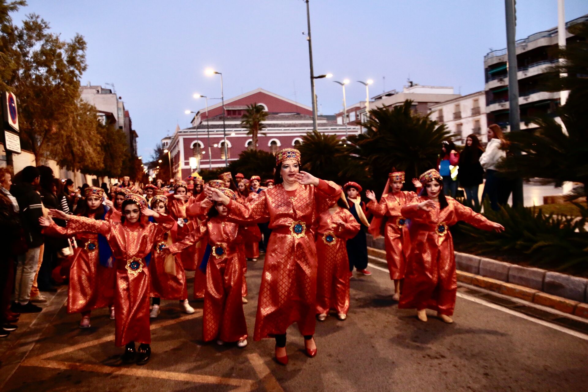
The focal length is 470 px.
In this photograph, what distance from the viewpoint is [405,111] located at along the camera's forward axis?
11.2 meters

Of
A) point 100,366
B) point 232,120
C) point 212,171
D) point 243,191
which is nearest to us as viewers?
point 100,366

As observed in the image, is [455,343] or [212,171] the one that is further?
[212,171]

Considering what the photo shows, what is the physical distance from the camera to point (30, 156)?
18.0 m

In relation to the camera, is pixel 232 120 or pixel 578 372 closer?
pixel 578 372

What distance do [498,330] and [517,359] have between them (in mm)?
809

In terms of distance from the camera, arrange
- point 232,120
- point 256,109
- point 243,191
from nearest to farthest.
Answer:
point 243,191, point 256,109, point 232,120

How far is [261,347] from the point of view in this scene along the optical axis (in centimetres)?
511

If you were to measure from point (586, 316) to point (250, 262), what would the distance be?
21.6ft

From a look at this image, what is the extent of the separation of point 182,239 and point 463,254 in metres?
4.79

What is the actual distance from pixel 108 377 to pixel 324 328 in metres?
2.42

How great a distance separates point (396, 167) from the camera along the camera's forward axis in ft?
35.4

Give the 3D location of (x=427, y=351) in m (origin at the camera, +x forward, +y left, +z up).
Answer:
(4.72, -1.35, -1.56)

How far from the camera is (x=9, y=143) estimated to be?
24.7ft

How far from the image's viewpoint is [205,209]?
17.4 ft

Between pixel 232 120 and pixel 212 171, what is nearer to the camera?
pixel 212 171

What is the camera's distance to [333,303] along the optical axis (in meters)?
6.09

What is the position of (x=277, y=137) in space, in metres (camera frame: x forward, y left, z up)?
(58.41, 2.08, 7.25)

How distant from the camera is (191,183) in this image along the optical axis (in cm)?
1109

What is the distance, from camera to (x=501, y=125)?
9.20 m

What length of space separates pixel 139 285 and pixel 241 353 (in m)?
1.28

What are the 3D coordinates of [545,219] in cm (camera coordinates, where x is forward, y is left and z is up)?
(730, -392, -36)

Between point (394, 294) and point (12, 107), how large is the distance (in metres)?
6.87
